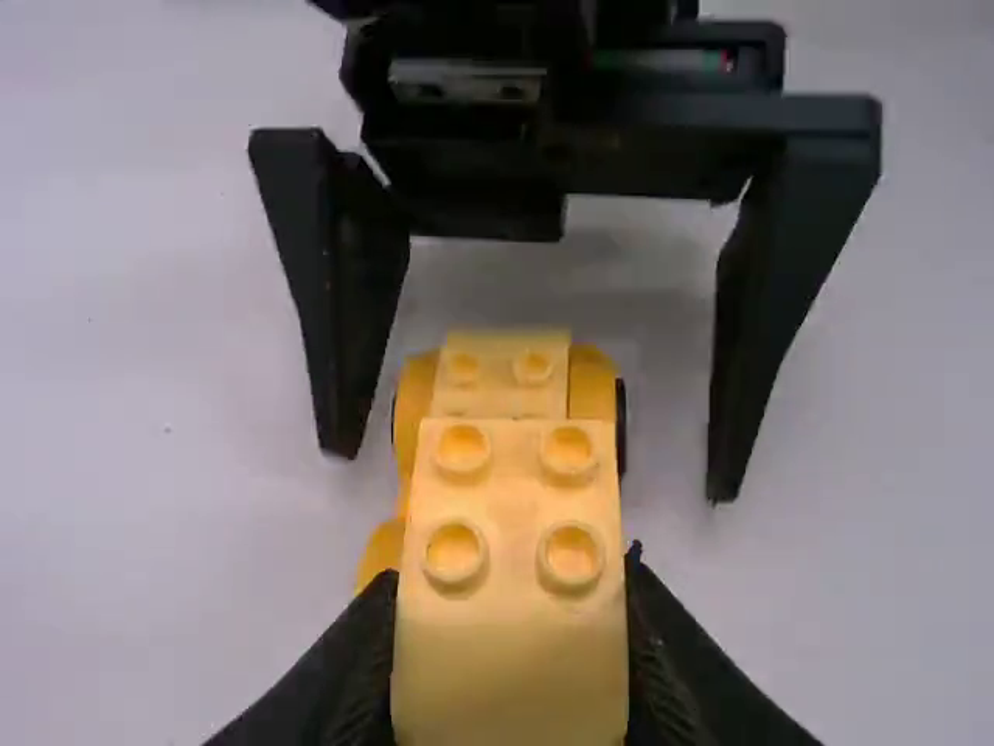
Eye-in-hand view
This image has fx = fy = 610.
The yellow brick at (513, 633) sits 0.079 meters from the camera.
